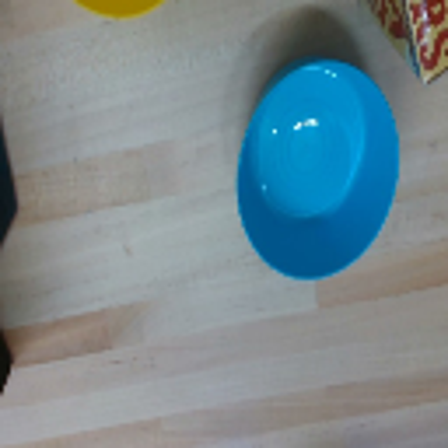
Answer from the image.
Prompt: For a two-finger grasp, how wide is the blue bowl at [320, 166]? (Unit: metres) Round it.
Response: 0.12 m

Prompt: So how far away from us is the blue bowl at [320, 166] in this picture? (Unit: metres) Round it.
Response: 0.35 m

